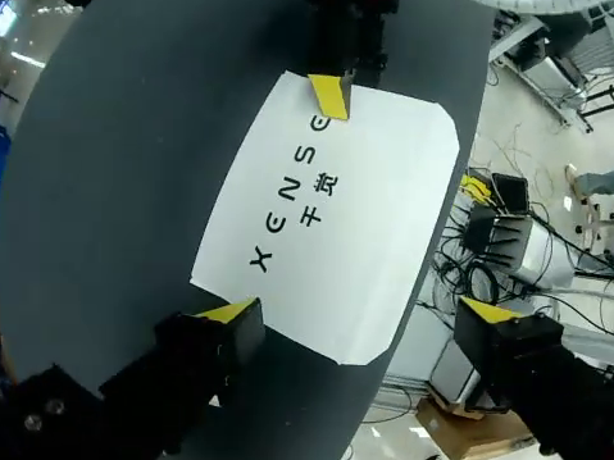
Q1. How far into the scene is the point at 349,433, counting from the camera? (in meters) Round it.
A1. 0.26 m

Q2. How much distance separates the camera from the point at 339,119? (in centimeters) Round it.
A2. 19 cm

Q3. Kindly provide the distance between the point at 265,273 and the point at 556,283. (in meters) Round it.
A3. 1.20 m

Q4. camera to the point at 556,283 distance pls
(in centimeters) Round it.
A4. 75 cm

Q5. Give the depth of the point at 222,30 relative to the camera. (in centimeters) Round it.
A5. 25 cm

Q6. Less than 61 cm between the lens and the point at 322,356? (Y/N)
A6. Y

